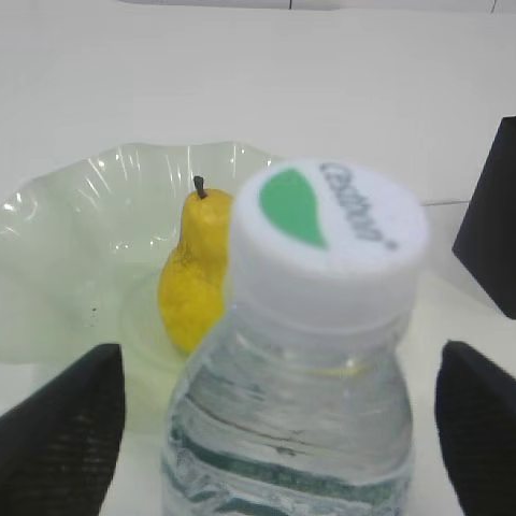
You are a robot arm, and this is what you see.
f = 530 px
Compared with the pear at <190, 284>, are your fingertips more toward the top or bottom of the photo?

The fingertips are nearer the bottom of the photo than the pear at <190, 284>.

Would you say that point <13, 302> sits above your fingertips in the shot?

Yes.

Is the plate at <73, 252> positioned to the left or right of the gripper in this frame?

The answer is left.

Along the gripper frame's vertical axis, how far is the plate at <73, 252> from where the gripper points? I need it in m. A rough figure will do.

Go 0.04 m down.

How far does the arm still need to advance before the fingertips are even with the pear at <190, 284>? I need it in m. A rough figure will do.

Approximately 0.13 m.

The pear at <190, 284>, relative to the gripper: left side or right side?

Hmm, left.

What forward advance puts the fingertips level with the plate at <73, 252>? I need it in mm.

Close to 181 mm.

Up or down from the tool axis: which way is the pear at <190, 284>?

It's down.

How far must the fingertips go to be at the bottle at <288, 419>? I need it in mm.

Approximately 27 mm.

